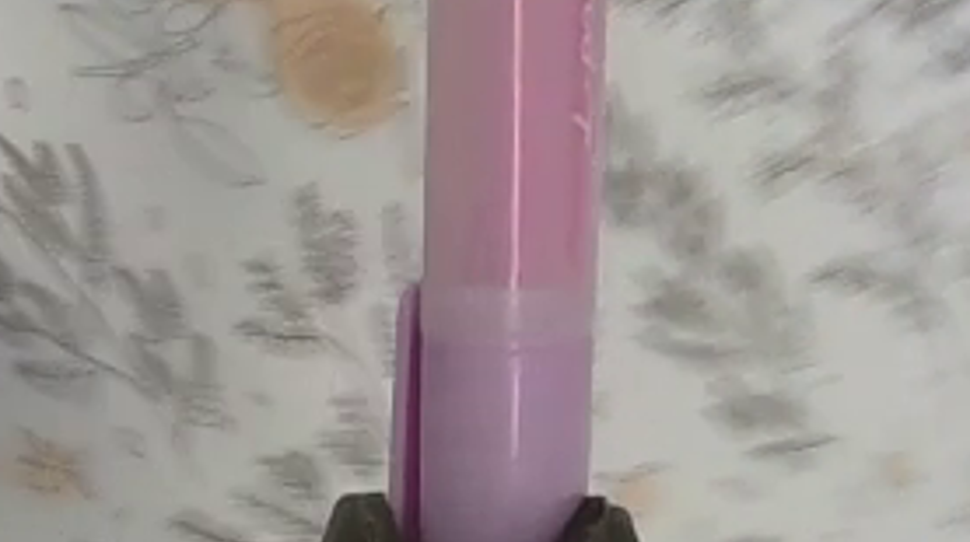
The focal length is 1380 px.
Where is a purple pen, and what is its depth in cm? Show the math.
Pixel: (495, 435)
Edges: (427, 109), (595, 115)
Span in the image = √((595 - 427)² + (115 - 109)²) = 168 px
Real span ≈ 1.6 cm
Distance from the camera = focal length · real span / span in the image = 1380 · 1.6 / 168 = 13.1 cm
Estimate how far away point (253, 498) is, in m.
0.285
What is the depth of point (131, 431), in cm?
27.3
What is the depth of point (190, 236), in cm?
27.5
